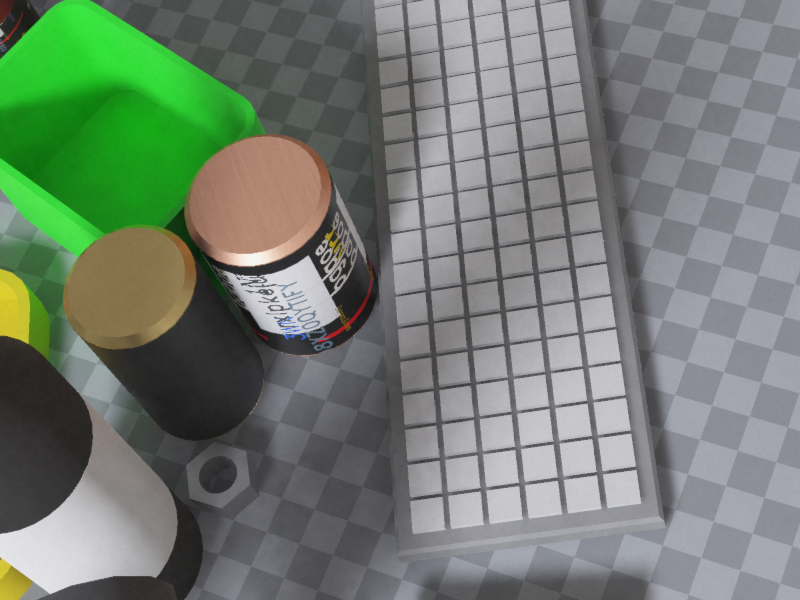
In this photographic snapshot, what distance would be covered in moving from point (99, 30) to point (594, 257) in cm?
30.9

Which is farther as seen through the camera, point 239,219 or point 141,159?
point 141,159

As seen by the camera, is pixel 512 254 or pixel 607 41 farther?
pixel 607 41

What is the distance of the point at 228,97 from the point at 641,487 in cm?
29.1

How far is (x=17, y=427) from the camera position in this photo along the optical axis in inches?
24.97

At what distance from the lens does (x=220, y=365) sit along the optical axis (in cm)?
79.1

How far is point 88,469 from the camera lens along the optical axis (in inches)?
26.78

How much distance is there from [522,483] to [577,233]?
14.0 cm

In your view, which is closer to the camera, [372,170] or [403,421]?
[403,421]

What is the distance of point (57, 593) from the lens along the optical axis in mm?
479

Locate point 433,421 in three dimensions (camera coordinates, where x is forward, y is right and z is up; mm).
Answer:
(803, 17, -61)

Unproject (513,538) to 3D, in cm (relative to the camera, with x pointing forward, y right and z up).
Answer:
(76.9, 5.5, -11.5)

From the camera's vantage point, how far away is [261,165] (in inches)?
30.71

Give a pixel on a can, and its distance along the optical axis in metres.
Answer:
[282,243], 0.757 metres

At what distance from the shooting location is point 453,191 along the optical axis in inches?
34.02

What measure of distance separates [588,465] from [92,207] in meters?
0.335

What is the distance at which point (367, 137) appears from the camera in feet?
2.983

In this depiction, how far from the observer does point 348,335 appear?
33.22 inches
